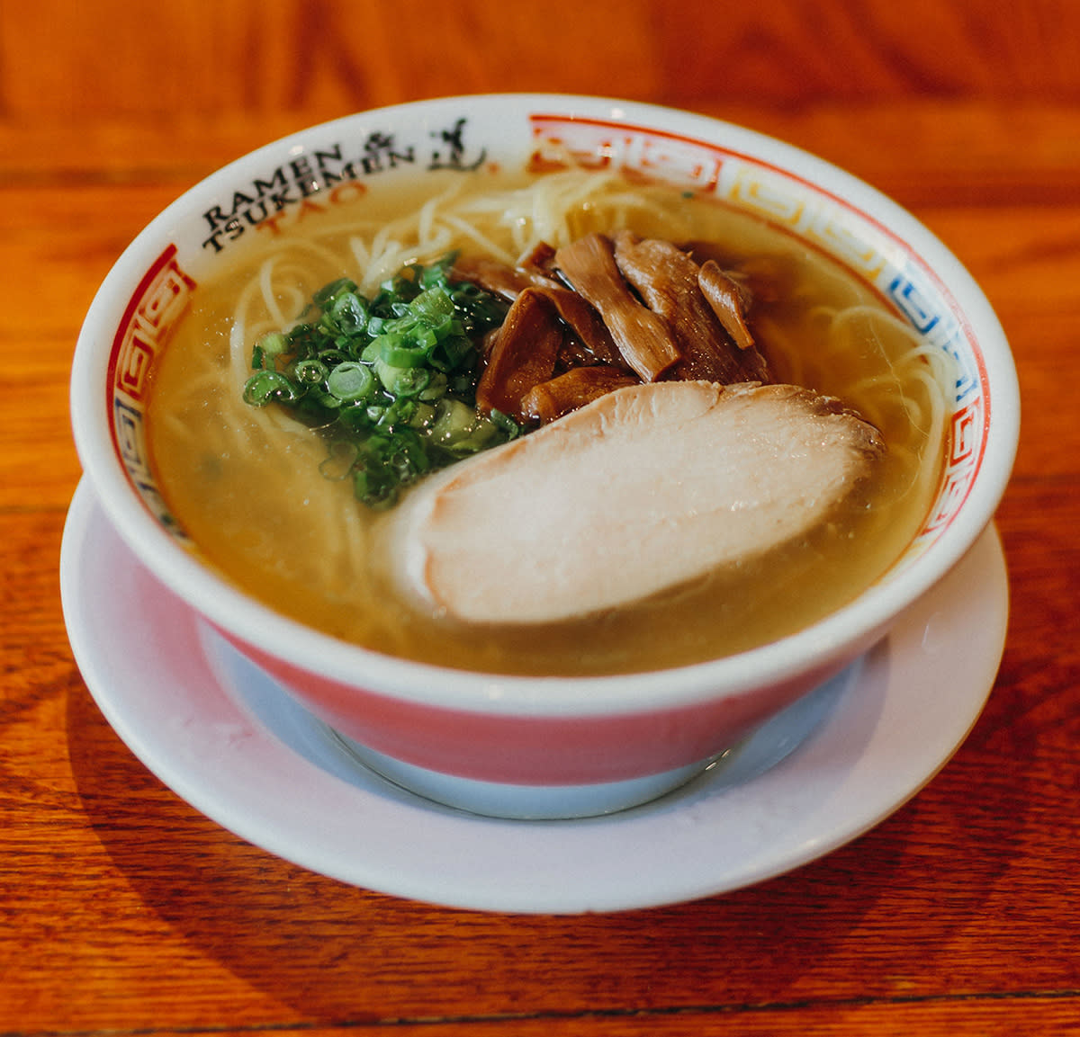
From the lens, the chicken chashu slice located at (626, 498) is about 39.3 cm away.
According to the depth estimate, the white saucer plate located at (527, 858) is 35.1 cm from the camera.
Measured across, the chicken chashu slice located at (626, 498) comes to 4.6 cm.
